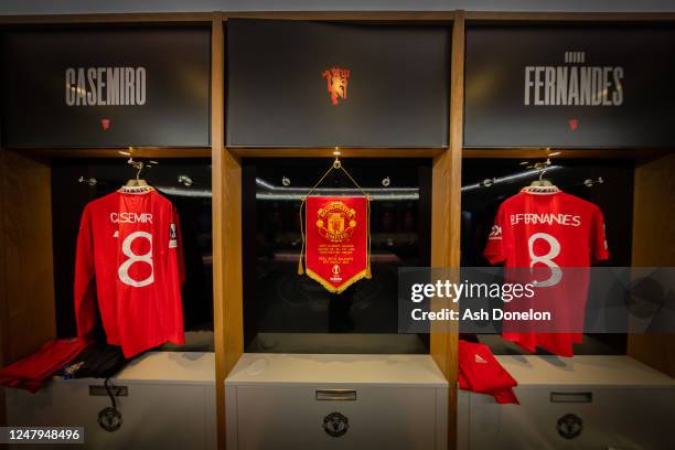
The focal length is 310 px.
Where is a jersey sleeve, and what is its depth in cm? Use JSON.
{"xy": [85, 277], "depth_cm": 134.5}
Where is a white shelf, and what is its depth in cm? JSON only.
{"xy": [335, 371], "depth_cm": 132.6}
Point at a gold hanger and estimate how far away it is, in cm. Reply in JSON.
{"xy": [138, 172], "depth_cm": 137.7}
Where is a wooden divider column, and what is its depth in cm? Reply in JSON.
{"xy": [224, 232], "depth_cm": 123.2}
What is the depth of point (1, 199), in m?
1.255
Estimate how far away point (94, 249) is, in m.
1.337
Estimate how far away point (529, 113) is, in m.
1.182
